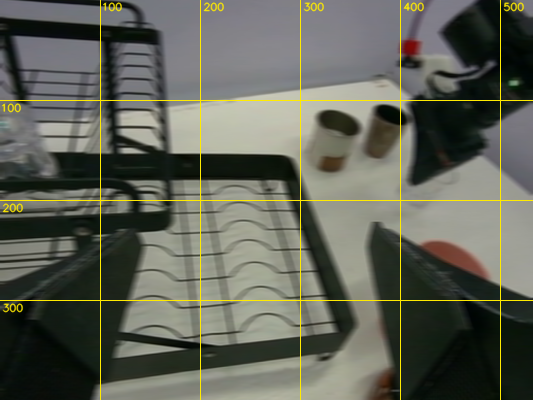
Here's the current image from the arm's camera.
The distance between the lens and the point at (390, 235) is 13.2 centimeters.
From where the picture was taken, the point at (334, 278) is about 46.8 centimeters away.
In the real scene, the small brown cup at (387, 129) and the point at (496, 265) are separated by 28.0 centimeters, point to point.
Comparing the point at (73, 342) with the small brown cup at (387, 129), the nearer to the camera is the point at (73, 342).
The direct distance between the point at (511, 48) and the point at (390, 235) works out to 37.2 centimeters.
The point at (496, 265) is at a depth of 61.6 centimeters.
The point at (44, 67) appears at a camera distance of 63.3 centimeters.
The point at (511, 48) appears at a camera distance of 39.4 centimeters.
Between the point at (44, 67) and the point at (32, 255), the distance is 33.5 centimeters.
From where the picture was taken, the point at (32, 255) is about 46.1 centimeters away.
